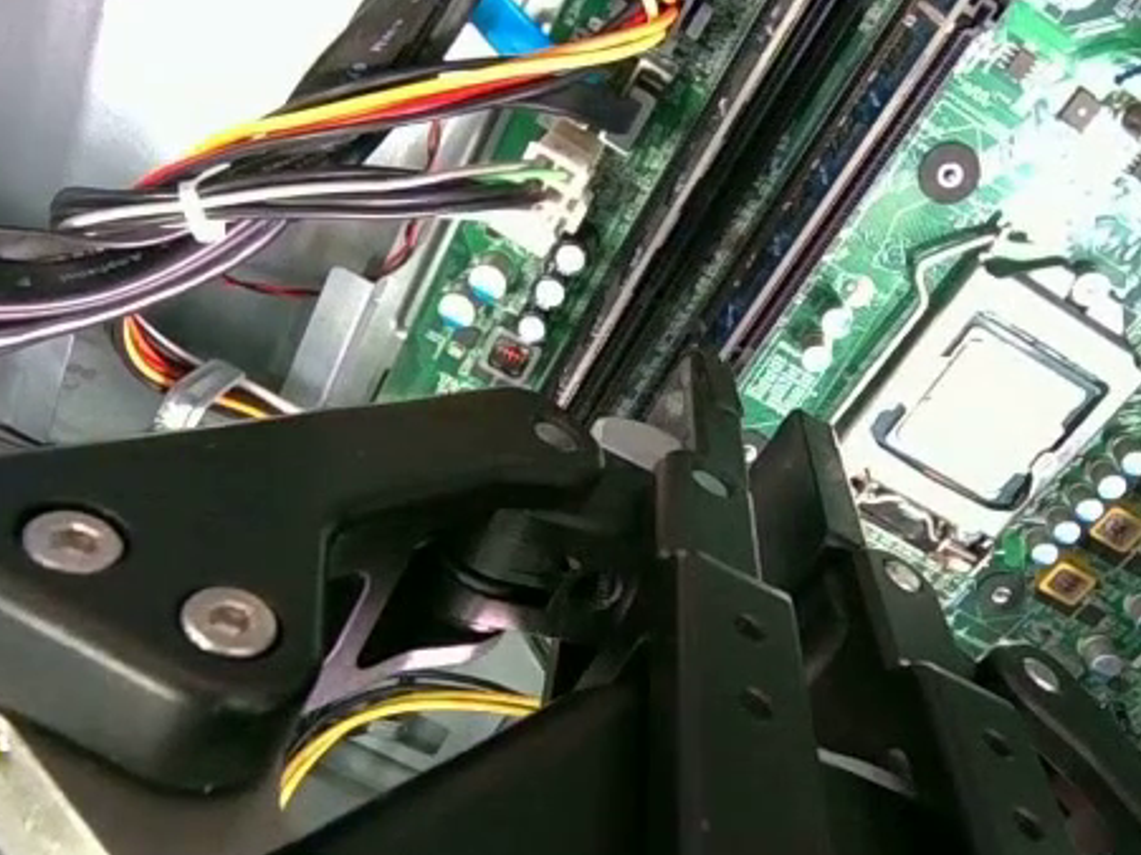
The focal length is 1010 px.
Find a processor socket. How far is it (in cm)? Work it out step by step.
Position in the image: (1000, 383)
Edge pixels: (910, 502), (1066, 303)
Size in the image = sqrt((1066 - 910)**2 + (502 - 303)**2) = 253 px
True size ~ 5.5 cm
Depth = focal length * true size / size in the image = 1010 * 5.5 / 253 = 22.0 cm
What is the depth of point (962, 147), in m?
0.196
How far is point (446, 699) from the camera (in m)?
0.239
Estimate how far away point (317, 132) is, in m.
0.150
